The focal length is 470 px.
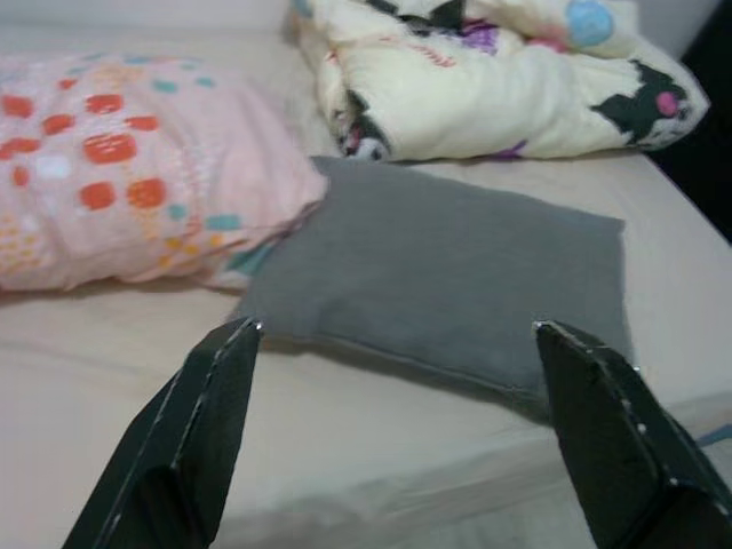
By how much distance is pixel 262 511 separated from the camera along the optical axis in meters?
0.404

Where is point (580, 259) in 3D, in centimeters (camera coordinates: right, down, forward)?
(22.6, -1.8, 48.4)

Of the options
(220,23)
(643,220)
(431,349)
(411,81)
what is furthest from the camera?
(220,23)

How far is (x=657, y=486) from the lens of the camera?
0.065 metres

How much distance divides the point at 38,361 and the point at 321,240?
28.8cm

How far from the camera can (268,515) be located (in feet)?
1.331

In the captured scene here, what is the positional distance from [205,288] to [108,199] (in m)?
0.138

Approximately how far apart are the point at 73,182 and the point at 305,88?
47.8 centimetres

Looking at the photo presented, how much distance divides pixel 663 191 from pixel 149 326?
855 mm

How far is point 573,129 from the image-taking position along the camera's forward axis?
2.517 ft

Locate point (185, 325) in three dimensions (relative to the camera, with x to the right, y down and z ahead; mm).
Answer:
(-187, 52, 491)

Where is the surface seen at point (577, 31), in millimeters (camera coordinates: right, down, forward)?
(376, -431, 811)

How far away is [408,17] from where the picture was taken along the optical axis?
2.690 feet

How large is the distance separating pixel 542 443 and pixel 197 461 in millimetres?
478

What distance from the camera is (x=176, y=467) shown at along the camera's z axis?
6.5cm

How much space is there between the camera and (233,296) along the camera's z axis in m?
0.525

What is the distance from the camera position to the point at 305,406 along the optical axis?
1.494 feet

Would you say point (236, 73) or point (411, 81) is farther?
point (411, 81)

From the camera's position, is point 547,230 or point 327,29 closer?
point 547,230

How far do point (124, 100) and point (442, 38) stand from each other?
557 mm

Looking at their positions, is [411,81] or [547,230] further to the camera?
[411,81]

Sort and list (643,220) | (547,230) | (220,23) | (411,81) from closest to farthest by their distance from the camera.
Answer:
(547,230), (411,81), (643,220), (220,23)

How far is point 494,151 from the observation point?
2.430 ft
